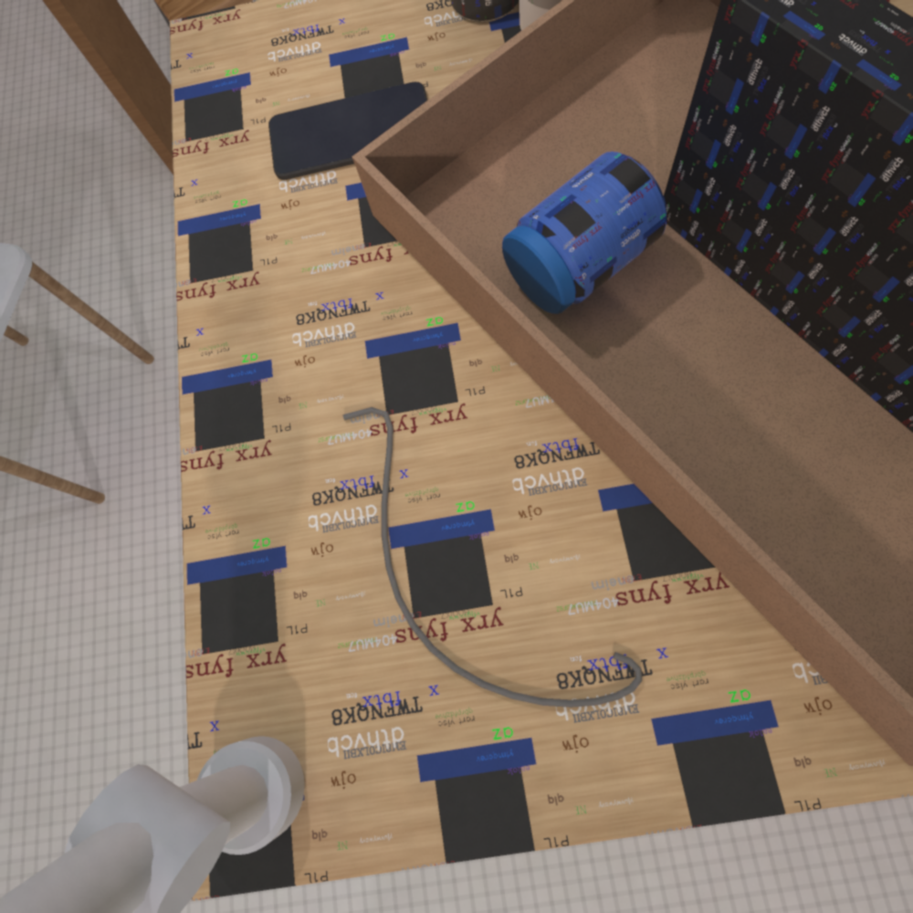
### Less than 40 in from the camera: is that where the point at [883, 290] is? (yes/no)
Yes.

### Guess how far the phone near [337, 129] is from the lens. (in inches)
24.5

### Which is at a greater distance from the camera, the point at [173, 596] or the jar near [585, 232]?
point at [173, 596]

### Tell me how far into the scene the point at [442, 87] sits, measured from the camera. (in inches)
24.9

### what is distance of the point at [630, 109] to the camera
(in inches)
23.5

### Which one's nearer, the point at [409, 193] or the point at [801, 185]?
point at [801, 185]

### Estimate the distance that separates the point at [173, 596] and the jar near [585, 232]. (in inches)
53.2

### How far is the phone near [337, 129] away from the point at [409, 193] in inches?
4.2

